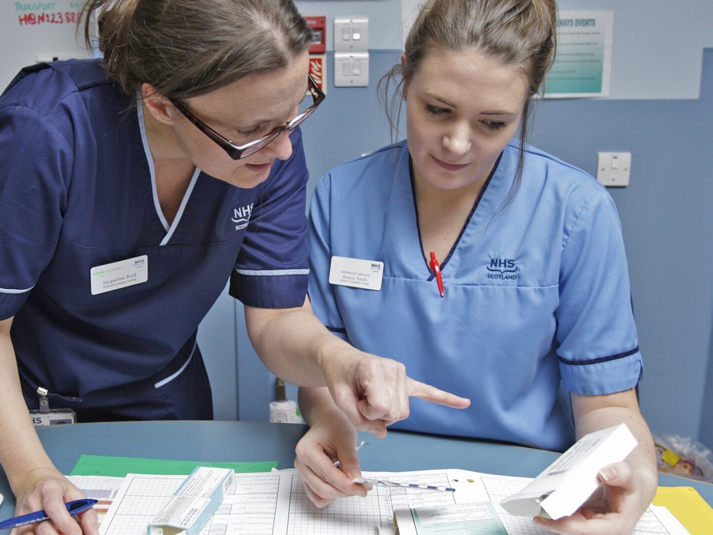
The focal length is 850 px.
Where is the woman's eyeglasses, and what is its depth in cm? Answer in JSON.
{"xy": [259, 142], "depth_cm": 76.6}
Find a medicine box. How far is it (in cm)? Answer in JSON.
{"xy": [572, 475], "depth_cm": 62.6}
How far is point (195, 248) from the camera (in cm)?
90.3
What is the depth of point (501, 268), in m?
0.95
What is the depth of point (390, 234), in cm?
99.6
